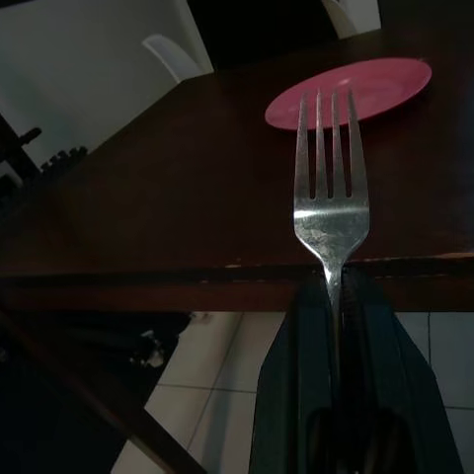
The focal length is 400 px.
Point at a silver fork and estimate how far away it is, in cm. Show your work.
Position in the image: (331, 224)
Edge pixels: (294, 226), (368, 226)
Apparent span = 368 - 294 = 74 px
True span: about 2.2 cm
Depth = focal length * true span / apparent span = 400 * 2.2 / 74 = 11.9 cm
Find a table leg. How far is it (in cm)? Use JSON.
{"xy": [144, 436], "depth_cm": 70.5}
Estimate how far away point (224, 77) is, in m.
0.815
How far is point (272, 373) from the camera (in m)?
0.074
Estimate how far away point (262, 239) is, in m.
0.308
